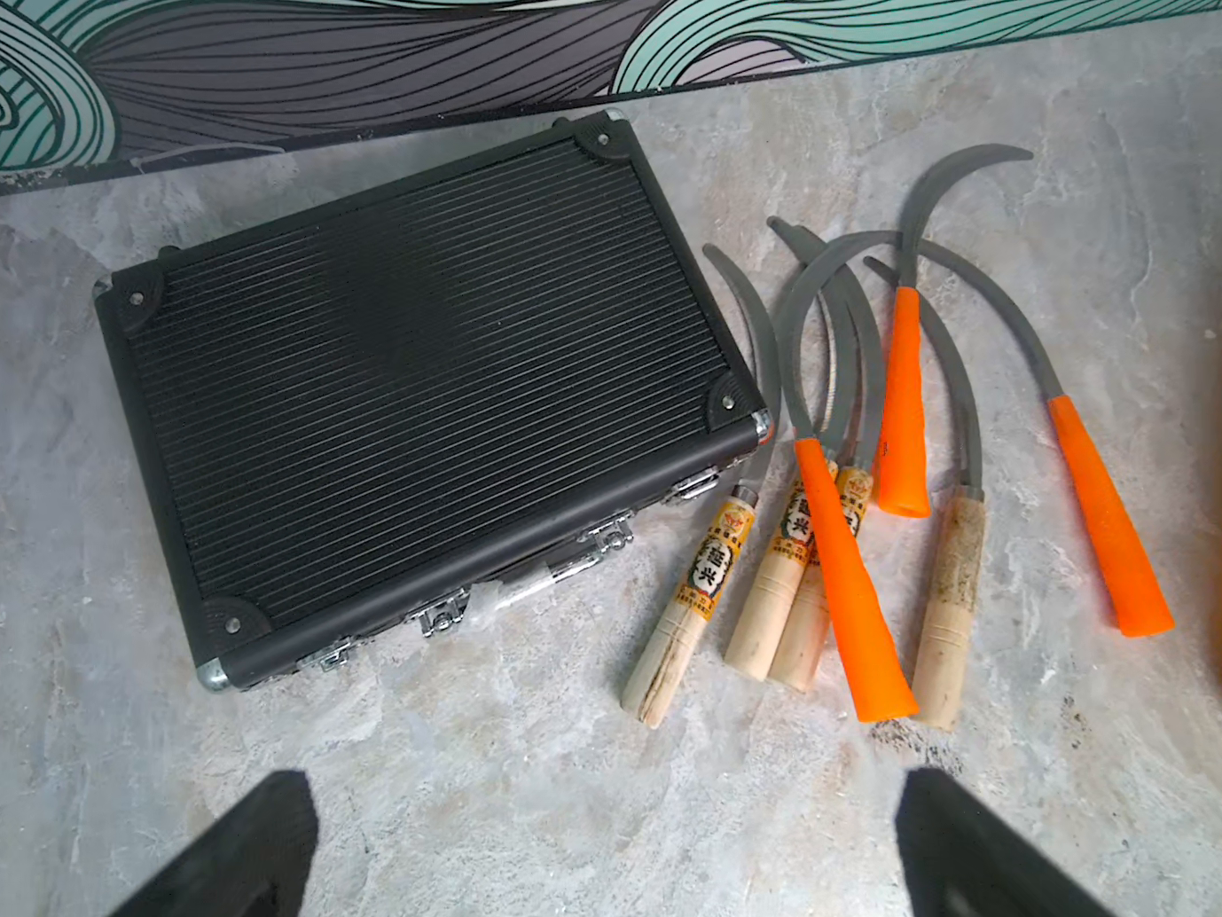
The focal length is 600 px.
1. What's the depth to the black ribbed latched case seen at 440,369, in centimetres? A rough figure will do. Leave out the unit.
30
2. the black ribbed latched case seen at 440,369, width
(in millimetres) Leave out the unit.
203
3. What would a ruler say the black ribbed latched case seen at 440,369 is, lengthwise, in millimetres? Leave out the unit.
291
